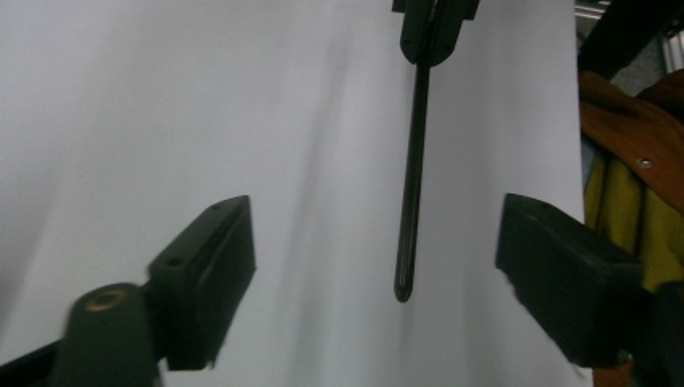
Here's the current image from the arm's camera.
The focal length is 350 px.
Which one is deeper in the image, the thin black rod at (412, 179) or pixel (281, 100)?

Pixel (281, 100) is deeper.

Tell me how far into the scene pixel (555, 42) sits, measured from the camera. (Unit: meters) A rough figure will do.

0.23 m, roughly.

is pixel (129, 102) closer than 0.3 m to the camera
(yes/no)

yes

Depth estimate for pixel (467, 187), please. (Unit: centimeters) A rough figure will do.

Roughly 19 cm from the viewpoint.

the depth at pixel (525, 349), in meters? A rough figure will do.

About 0.17 m from the camera.

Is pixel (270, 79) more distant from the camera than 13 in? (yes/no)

no

